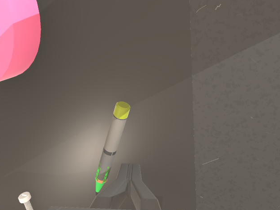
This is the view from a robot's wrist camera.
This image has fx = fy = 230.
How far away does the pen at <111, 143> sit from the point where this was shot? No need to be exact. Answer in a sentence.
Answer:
The range from the camera to the pen at <111, 143> is 0.17 metres.
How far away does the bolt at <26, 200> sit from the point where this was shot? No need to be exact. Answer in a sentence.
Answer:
The range from the camera to the bolt at <26, 200> is 0.24 metres.
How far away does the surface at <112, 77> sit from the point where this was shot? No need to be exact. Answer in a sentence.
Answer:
The range from the camera to the surface at <112, 77> is 0.16 metres.
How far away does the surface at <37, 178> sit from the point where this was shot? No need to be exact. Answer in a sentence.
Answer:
The range from the camera to the surface at <37, 178> is 0.23 metres.
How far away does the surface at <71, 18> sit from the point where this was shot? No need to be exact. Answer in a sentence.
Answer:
The range from the camera to the surface at <71, 18> is 0.15 metres.
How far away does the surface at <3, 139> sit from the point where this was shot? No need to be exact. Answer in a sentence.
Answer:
The range from the camera to the surface at <3, 139> is 0.23 metres.
